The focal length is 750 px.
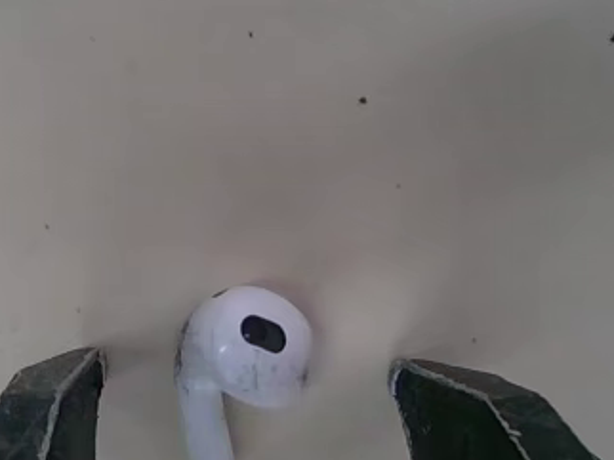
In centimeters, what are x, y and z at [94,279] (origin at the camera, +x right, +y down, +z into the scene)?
(-3.0, 0.7, 10.3)

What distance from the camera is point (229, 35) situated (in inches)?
3.89

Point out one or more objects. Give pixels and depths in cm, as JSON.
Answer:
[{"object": "white earbud", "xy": [243, 344], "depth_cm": 9.2}]

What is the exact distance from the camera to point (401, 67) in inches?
3.95

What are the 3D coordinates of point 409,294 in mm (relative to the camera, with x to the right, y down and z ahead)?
(14, 9, 107)

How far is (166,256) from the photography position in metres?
0.103

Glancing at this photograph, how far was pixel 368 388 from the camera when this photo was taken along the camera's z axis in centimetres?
9.5

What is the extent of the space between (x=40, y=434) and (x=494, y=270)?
2.60 inches

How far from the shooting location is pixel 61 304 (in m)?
0.103

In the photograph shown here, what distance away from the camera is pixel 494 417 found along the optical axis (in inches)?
3.05

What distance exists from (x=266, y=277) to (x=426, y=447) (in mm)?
32

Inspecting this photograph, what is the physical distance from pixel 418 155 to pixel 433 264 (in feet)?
0.050

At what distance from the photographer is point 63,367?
0.285 ft

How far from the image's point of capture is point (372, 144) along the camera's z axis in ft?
0.336
